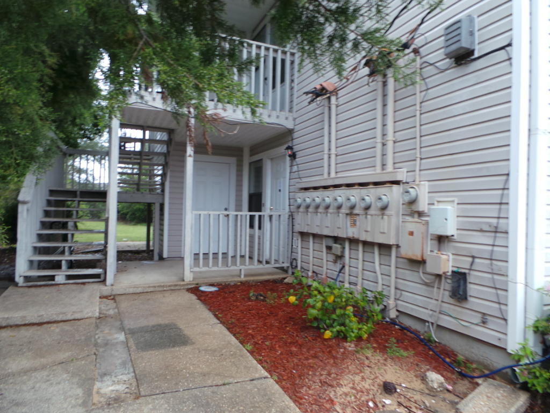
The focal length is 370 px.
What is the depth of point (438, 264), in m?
3.350
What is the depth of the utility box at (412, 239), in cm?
369.1
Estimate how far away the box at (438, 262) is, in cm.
340.3
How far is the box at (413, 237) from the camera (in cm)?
369.1
